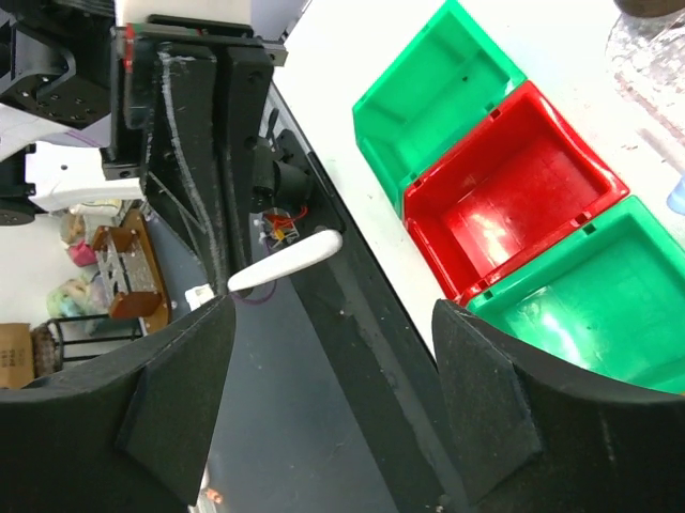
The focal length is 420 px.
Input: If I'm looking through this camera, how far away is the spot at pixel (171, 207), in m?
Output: It's roughly 0.238 m from the lens.
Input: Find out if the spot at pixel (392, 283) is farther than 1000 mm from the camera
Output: no
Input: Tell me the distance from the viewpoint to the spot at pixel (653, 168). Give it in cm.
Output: Maybe 33.9 cm.
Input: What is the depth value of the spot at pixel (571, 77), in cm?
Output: Close to 38.4 cm.
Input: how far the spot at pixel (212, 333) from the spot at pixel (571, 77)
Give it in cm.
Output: Roughly 40.7 cm in a straight line.
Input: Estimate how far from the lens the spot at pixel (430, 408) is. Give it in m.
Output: Estimated at 0.456 m.
